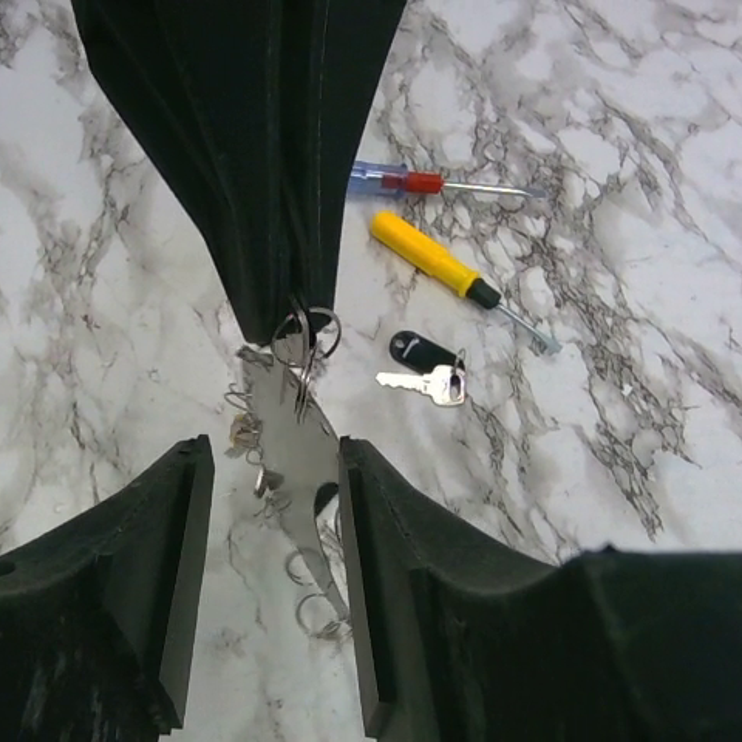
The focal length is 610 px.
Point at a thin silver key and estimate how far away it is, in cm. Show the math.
Location: (435, 385)
Edge pixels: (382, 385), (452, 385)
Size in the image = 452 - 382 = 70 px
Actual size ≈ 4.2 cm
Distance = focal length · actual size / size in the image = 610 · 4.2 / 70 = 36.6 cm
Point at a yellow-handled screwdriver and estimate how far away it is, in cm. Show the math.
Location: (390, 231)
Edge pixels: (374, 220), (557, 341)
Size in the image = √((557 - 374)² + (341 - 220)²) = 219 px
Actual size ≈ 14.1 cm
Distance = focal length · actual size / size in the image = 610 · 14.1 / 219 = 39.3 cm
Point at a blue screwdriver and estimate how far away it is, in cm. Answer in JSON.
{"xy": [373, 178], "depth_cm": 41.8}
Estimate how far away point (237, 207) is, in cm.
11.5
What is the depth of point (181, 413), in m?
0.354
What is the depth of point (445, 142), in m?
0.460
